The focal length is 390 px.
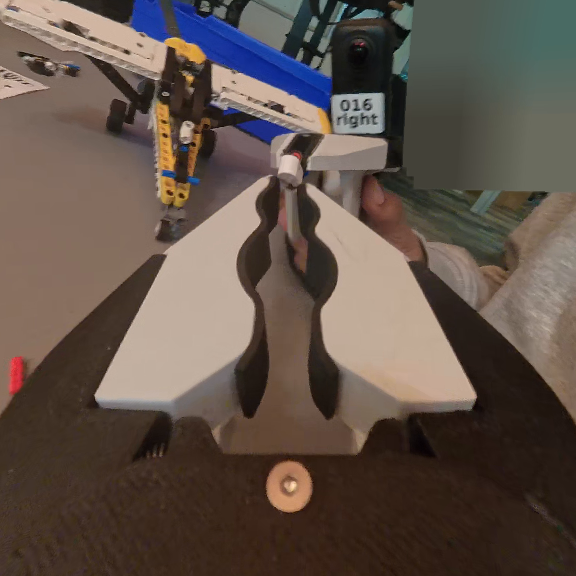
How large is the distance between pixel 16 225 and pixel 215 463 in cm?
23.2

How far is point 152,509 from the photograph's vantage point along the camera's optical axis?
54mm

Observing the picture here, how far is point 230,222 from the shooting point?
4.23 inches

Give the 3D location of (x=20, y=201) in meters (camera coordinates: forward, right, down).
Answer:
(0.240, -0.168, -0.058)

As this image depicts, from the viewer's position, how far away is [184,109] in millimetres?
272

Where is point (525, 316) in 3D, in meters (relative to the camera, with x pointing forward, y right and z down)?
(0.251, 0.152, 0.014)

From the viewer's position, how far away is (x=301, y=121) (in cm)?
34.6

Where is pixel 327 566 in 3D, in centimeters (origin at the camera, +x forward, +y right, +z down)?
(5.0, 0.4, 3.0)

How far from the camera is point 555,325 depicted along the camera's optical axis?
23.1 cm

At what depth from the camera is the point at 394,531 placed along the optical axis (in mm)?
52

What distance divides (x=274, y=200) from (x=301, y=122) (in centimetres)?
25.7

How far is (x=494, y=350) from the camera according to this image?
7.5 cm

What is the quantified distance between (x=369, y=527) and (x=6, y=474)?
50mm

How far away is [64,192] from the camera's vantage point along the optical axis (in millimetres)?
264

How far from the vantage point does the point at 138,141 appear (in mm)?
369

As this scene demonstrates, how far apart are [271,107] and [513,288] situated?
24.6 centimetres
